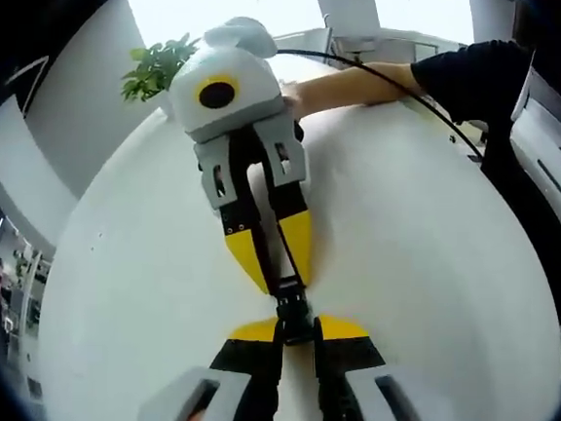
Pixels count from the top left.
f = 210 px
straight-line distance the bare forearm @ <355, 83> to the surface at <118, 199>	53.7 cm.
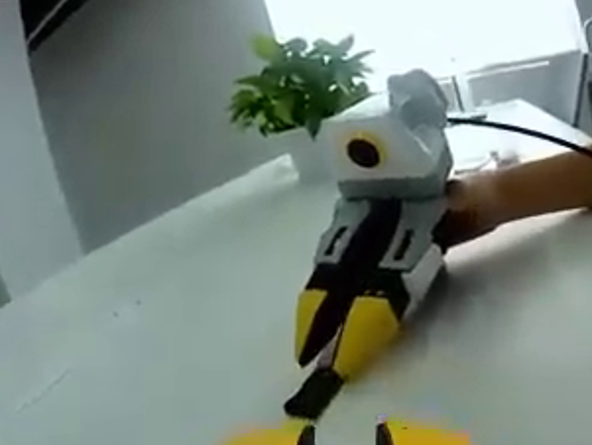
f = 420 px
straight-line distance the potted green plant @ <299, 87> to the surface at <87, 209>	316.2 cm.
